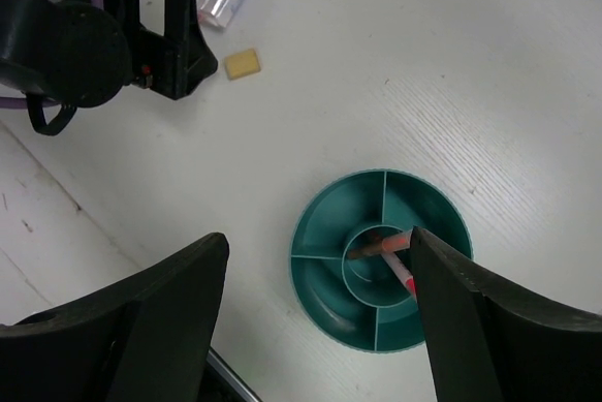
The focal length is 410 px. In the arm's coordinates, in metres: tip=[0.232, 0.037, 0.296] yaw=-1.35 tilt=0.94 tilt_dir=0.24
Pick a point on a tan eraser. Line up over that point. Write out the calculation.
Tan eraser: pixel (242, 63)
Spot straight below the gripper: (333, 224)
Offset right in the image ≈ -0.094 m
Offset up in the image ≈ 0.167 m
Image right, in the arm's axes = (cos(yaw), sin(yaw)) = (cos(-1.35), sin(-1.35)) = (0.219, -0.976)
Image up, in the arm's axes = (-sin(yaw), cos(yaw)) = (0.976, 0.219)
Move = offset right * image right + offset up * image up = -0.094 * (0.219, -0.976) + 0.167 * (0.976, 0.219) = (0.142, 0.128) m
Target = tip + move = (0.232, 0.037) + (0.142, 0.128) = (0.374, 0.165) m
Length of the move = sqrt(0.142^2 + 0.128^2) = 0.191 m
Already lined up (within 0.02 m)? 0.191 >= 0.02, so no
